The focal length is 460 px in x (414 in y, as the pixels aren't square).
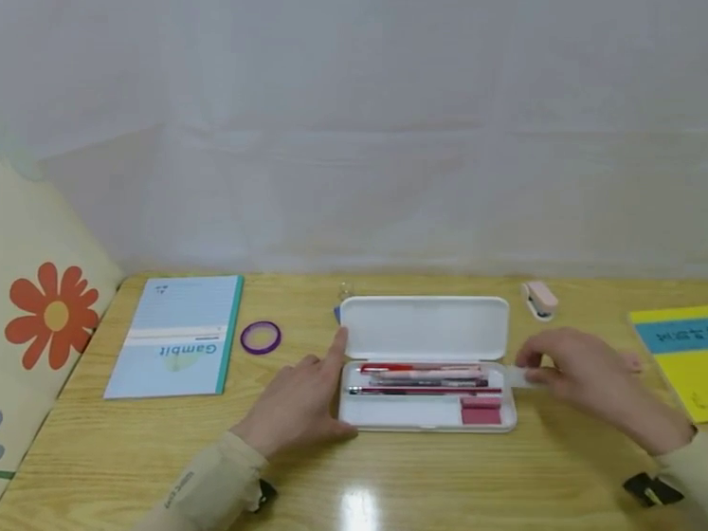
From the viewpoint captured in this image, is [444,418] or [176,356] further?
[176,356]

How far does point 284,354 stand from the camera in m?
0.61

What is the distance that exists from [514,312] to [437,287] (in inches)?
4.64

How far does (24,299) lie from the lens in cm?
53.3

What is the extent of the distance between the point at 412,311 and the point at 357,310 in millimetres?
67

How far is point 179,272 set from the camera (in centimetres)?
69.2

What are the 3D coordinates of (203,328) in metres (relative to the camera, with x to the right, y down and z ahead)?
(-0.206, 0.094, 0.635)

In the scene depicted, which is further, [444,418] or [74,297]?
[74,297]

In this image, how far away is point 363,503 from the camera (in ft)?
1.58

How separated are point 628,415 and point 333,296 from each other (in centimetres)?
39.4

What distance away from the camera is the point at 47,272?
0.56m

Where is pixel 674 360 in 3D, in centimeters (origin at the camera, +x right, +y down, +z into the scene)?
(40.0, 13.0, 57.6)

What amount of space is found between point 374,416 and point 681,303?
45.7cm

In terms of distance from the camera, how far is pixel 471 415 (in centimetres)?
53.7

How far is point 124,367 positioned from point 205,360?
10.3 cm

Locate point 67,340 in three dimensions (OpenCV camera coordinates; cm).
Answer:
(-37.0, 10.7, 60.0)

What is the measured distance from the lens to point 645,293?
64.8 centimetres

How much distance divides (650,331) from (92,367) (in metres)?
0.73

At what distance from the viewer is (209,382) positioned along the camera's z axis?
22.69 inches

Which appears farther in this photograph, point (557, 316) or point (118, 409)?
point (557, 316)

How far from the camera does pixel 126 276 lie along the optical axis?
2.280 feet
